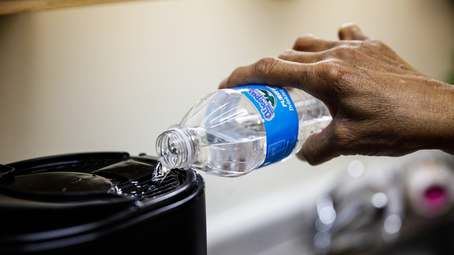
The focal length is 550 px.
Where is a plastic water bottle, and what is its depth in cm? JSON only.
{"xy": [241, 130], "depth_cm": 47.4}
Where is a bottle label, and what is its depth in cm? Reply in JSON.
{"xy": [275, 119], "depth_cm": 40.8}
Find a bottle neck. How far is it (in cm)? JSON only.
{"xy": [177, 147], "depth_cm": 40.0}
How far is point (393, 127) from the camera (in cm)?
42.9
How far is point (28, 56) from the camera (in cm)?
50.5
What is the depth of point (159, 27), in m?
0.601
